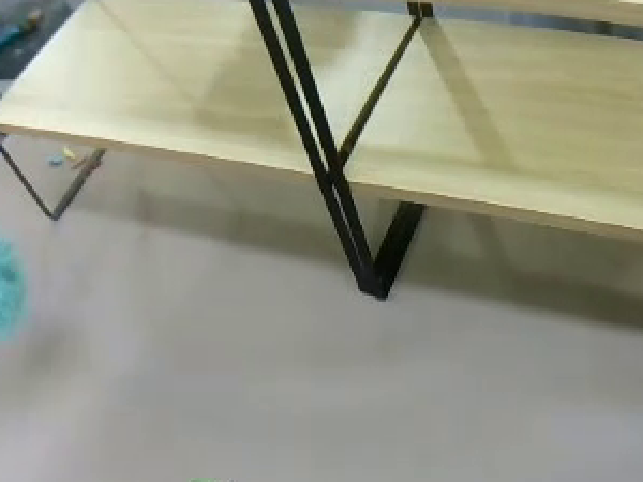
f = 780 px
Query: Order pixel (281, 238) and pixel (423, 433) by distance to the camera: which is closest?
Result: pixel (423, 433)
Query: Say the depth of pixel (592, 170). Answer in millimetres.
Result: 515 mm
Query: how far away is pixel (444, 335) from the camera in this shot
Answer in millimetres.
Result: 654 mm
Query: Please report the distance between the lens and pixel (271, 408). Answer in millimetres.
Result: 657 mm
